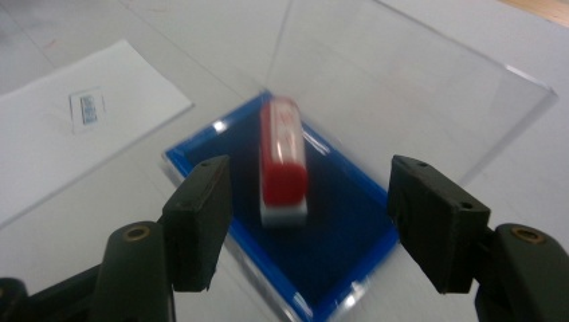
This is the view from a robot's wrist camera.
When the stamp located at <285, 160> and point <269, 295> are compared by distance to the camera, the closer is the stamp located at <285, 160>.
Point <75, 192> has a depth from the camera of 18.3 cm.
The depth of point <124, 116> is 21.6 cm.
